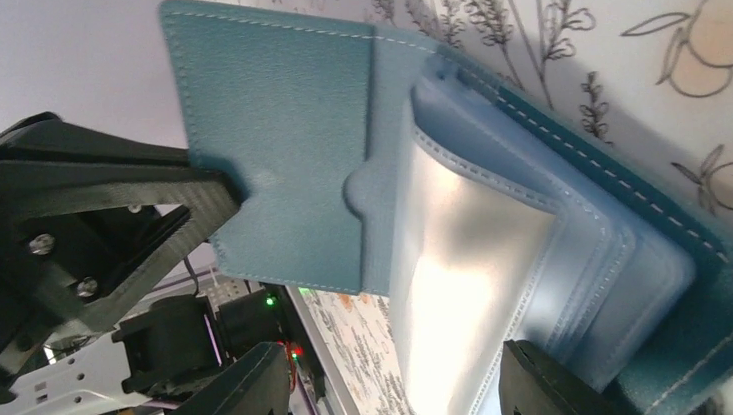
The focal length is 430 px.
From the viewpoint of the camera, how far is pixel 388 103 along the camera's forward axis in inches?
4.60

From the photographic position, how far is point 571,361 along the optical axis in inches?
3.24

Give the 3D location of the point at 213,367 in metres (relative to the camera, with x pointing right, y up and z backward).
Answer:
(-0.145, -0.152, -0.413)

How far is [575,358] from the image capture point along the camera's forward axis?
0.266 feet

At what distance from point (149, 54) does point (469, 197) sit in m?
0.570

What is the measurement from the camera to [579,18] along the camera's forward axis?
0.069 m

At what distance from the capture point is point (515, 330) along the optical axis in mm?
93

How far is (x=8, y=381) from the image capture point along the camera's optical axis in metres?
0.151

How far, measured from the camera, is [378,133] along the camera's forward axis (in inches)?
4.86

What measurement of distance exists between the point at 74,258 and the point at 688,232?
0.175 metres

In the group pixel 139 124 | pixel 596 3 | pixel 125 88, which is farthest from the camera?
pixel 139 124

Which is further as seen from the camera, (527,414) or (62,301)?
(62,301)

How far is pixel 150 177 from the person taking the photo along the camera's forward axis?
140 mm

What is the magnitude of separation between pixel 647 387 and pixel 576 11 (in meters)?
0.066

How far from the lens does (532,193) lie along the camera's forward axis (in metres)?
0.077

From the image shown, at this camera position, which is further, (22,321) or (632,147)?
(22,321)

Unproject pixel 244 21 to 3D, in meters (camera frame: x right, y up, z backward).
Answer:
(-0.032, 0.049, -0.115)

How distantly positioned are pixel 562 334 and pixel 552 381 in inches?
0.60

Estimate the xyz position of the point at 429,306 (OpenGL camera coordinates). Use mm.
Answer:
(17, -26, -111)

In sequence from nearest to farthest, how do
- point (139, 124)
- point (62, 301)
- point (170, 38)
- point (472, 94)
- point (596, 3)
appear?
point (596, 3), point (472, 94), point (170, 38), point (62, 301), point (139, 124)

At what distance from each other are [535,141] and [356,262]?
0.299ft

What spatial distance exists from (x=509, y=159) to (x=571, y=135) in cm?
1.2

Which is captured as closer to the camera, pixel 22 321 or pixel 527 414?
pixel 527 414
